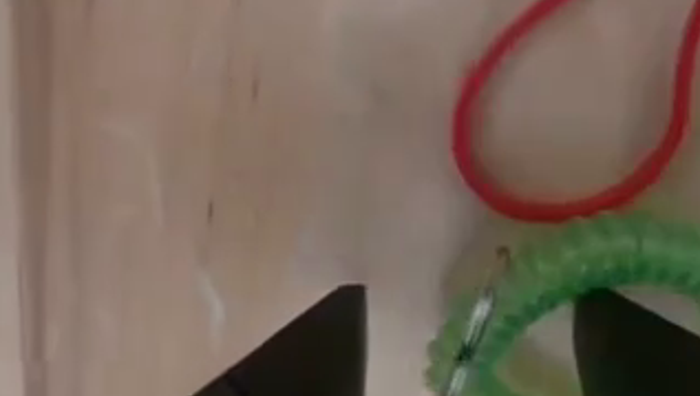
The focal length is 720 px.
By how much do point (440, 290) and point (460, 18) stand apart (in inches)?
1.61

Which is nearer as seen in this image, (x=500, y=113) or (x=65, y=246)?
(x=500, y=113)

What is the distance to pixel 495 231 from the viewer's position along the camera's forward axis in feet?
0.341

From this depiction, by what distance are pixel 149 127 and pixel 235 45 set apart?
0.062 ft

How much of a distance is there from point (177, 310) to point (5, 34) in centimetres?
4.9

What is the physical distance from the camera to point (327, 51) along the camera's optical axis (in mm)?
99

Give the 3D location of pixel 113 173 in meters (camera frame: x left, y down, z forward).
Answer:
(0.036, -0.004, 0.113)

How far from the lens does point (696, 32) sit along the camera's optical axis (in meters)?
0.088

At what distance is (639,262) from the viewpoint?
0.096 meters

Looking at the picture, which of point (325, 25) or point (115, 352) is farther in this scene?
point (115, 352)

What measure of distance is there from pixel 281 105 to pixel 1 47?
43 mm

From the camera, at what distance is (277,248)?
0.369 feet

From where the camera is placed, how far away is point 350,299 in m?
0.100

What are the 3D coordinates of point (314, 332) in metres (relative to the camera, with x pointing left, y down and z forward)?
(0.004, 0.016, 0.088)

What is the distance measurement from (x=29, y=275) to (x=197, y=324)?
0.029 m

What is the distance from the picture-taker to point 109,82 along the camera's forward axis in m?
0.108

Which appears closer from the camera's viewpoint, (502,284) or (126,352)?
(502,284)

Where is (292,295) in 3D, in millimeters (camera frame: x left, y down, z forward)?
(9, 15, 115)

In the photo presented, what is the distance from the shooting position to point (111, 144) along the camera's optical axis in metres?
0.111

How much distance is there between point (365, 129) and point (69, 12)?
4.5cm

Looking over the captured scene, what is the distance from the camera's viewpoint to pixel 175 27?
0.102 m
